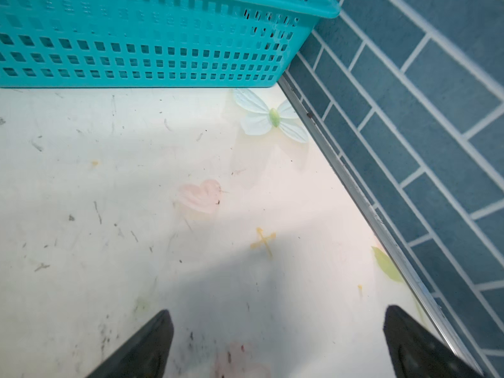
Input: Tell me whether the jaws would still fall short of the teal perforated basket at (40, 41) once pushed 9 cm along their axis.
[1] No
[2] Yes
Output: [2] Yes
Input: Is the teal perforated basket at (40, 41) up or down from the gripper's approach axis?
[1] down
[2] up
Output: [2] up
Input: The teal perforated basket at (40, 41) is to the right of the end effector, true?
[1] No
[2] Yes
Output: [1] No
